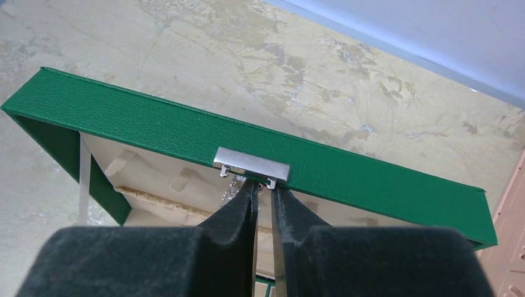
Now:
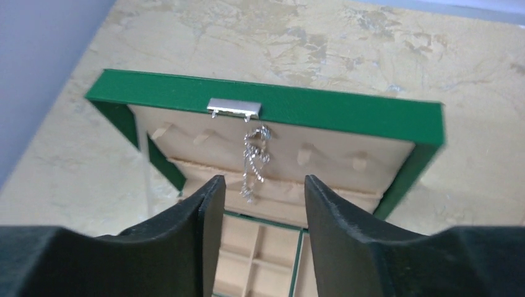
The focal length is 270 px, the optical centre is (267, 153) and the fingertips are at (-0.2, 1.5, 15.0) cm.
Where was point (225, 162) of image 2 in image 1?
[193, 200]
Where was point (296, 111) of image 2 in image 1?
[327, 181]
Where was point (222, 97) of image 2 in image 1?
[233, 147]
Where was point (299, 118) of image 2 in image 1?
[333, 192]
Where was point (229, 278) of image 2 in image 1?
out of view
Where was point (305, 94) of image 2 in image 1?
[336, 159]
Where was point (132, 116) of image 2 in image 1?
[77, 138]
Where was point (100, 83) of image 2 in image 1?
[32, 89]
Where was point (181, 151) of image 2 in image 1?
[135, 182]
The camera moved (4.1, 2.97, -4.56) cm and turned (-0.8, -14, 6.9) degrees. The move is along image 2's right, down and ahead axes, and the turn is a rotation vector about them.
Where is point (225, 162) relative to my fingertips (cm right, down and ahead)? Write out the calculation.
Match in image 1: (193, 200)
Lens distortion: small
Without the rotation = (193, 200) rotated by (0.8, 14, -6.9) degrees = (266, 199)
Parallax in x = 266 - 225 = 41 px
Pixels from centre = 266 - 267 = -1 px
Depth = (focal length · move right - pixels from centre · move ahead) / parallax = (270 · 4.1 - (-1) · (-4.56)) / 41 = (1107 - 4.56) / 41 = 1102.44 / 41 = 26.9 cm
Right of the camera = (x - centre x) · depth / focal length = (225 - 267) · 26.9 / 270 = -4.2 cm
Down from the camera = (y - centre y) · depth / focal length = (162 - 153) · 26.9 / 270 = 0.9 cm
Offset = (right, down, depth) - fingertips = (-4.2, 0.9, 26.9) - (-0.2, 1.5, 15.0) = (-4.0, -0.6, 11.9) cm
Would closing now pinch that exact spot? no
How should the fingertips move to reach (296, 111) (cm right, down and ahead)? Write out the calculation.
Match in image 1: (327, 181)
Lens distortion: small
Without the rotation = (327, 181) rotated by (0.8, 14, -6.9) degrees = (405, 167)
Parallax in x = 405 - 296 = 109 px
Pixels from centre = 405 - 267 = 138 px
Depth = (focal length · move right - pixels from centre · move ahead) / parallax = (270 · 4.1 - 138 · (-4.56)) / 109 = (1107 - (-629.28)) / 109 = 1736.28 / 109 = 15.9 cm
Right of the camera = (x - centre x) · depth / focal length = (296 - 267) · 15.9 / 270 = 1.7 cm
Down from the camera = (y - centre y) · depth / focal length = (111 - 153) · 15.9 / 270 = -2.5 cm
Offset = (right, down, depth) - fingertips = (1.7, -2.5, 15.9) - (-0.2, 1.5, 15.0) = (1.9, -4.0, 0.9) cm
Would closing now pinch that exact spot? no
